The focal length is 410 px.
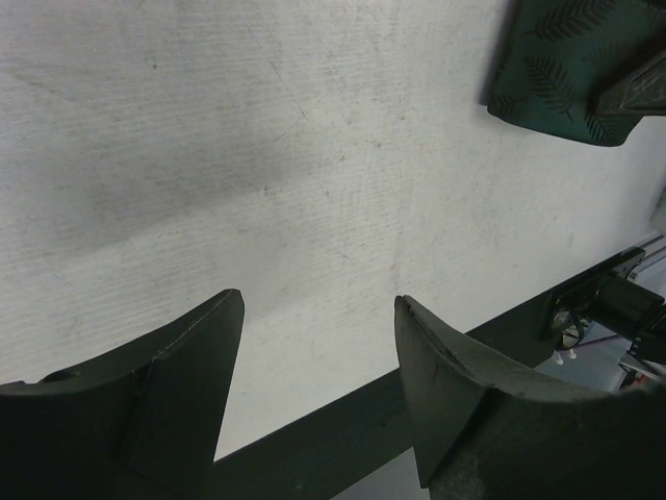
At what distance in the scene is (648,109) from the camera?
216 mm

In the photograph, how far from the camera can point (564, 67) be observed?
0.23 m

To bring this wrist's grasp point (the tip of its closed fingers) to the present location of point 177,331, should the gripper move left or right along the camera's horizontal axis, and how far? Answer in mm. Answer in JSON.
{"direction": "left", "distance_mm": 33}

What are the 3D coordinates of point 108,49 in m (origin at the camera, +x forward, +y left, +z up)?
(0.144, 0.079, 0.073)

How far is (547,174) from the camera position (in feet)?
1.10

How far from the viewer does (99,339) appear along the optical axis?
19.1cm

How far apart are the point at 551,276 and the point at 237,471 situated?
1.164ft

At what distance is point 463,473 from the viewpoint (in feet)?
0.24

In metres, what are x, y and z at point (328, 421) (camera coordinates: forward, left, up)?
(0.324, 0.002, -0.132)

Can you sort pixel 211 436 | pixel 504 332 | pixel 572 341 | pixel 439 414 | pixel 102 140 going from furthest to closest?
pixel 572 341 > pixel 504 332 > pixel 102 140 > pixel 211 436 > pixel 439 414

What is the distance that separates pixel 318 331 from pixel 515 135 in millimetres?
195

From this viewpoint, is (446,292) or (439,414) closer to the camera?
(439,414)

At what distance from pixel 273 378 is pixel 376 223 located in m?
0.12

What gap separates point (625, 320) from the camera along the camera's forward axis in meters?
0.45

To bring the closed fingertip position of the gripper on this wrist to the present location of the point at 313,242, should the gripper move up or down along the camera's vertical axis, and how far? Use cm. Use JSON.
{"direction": "up", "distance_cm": 2.4}

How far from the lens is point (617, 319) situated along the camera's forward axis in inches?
18.19

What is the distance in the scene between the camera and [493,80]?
0.827ft

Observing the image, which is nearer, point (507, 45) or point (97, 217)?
point (97, 217)

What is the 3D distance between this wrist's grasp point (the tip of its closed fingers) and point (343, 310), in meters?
0.13

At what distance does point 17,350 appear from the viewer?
173mm

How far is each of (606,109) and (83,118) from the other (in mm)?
260

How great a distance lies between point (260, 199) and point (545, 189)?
0.26 m

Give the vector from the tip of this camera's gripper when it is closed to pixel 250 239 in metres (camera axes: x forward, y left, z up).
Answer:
(0.061, 0.036, 0.025)

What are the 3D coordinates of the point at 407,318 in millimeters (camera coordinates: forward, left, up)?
(125, -23, -19)

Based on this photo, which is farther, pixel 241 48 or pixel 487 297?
pixel 487 297

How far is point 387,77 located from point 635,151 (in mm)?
334

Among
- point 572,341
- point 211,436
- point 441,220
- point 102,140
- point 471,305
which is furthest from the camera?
point 572,341
